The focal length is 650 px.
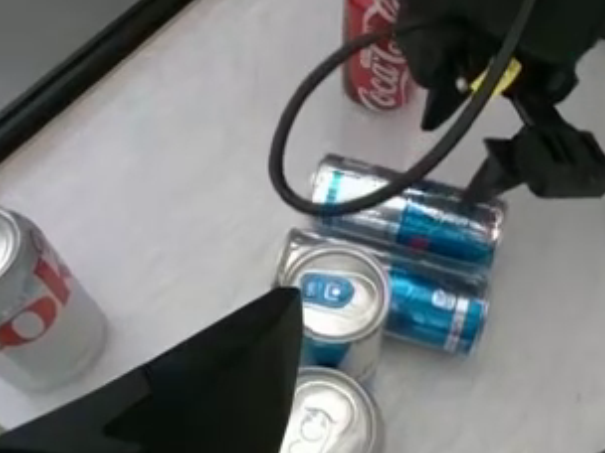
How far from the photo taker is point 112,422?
67mm

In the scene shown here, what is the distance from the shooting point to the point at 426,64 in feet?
1.054

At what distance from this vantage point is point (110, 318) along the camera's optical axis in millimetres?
448

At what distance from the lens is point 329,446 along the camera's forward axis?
0.282m

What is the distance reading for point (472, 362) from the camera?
423 millimetres

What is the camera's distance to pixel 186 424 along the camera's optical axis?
70mm

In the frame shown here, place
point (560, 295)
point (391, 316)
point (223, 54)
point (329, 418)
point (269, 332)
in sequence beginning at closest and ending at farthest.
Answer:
point (269, 332) → point (329, 418) → point (391, 316) → point (560, 295) → point (223, 54)

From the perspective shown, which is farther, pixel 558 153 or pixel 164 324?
pixel 164 324

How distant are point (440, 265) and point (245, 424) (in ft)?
1.139

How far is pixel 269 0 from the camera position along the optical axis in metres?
0.605

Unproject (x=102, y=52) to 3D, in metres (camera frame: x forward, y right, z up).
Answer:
(0.554, -0.160, 0.143)

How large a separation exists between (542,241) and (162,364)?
434mm

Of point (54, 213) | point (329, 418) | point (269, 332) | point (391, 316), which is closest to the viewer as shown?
point (269, 332)

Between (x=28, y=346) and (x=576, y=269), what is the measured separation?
355 mm

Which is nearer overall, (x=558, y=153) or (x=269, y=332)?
(x=269, y=332)

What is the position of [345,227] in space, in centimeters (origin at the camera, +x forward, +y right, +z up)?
(43.8, 3.0, 0.0)

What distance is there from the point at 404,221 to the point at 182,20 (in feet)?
0.986

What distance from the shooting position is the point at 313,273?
1.017 feet

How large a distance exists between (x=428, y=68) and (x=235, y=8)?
1.076ft

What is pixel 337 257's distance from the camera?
1.033 ft

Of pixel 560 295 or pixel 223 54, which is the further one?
pixel 223 54

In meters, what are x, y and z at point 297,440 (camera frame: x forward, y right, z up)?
(0.284, -0.001, -0.091)

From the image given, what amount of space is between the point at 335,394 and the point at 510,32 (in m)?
0.180
